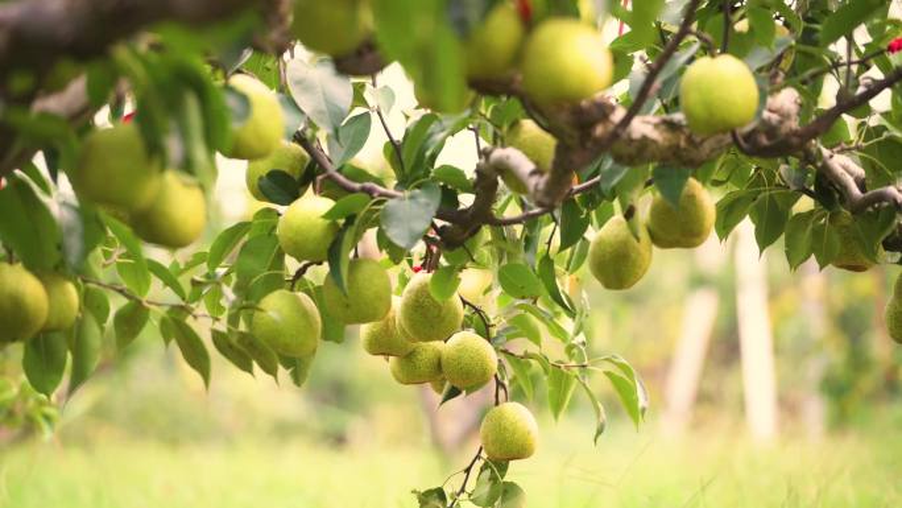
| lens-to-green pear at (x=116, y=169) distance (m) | 1.3 |
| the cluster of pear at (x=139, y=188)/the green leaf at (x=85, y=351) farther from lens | green leaf |
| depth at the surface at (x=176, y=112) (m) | 1.3 |
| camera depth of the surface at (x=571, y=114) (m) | 1.5 |
